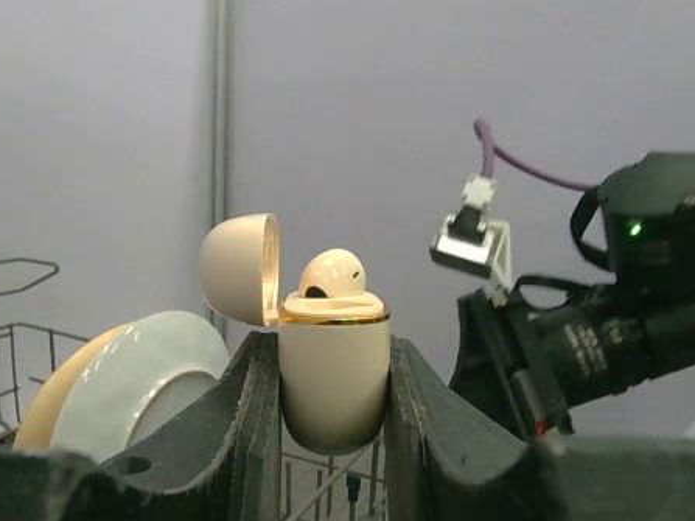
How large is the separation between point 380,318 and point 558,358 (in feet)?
0.819

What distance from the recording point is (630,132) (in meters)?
0.752

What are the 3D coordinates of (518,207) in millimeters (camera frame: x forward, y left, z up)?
(824, -231, 71)

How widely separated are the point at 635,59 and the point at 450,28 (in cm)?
24.2

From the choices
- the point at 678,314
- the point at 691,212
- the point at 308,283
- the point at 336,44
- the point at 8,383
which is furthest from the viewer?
the point at 336,44

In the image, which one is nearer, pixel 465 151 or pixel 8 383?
pixel 8 383

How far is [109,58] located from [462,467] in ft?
2.965

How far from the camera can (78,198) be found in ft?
2.730

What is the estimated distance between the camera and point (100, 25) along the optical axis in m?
0.831

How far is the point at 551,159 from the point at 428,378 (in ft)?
2.450

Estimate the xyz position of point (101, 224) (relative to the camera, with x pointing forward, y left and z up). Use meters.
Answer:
(0.870, 0.350, 0.051)

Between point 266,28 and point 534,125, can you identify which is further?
point 266,28

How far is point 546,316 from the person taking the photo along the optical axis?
352 millimetres

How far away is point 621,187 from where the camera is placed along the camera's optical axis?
0.313m

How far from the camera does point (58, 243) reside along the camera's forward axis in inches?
32.05

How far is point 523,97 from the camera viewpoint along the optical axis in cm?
80.6

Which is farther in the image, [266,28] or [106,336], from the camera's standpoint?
[266,28]

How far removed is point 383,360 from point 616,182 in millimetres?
247

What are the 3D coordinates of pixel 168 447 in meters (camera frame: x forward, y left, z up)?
(0.081, 0.024, -0.025)

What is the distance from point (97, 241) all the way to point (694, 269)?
77.2 centimetres

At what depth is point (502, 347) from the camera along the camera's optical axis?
0.344 metres

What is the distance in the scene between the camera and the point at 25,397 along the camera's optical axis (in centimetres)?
74.9

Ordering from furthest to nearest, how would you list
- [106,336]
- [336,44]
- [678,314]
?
[336,44], [106,336], [678,314]
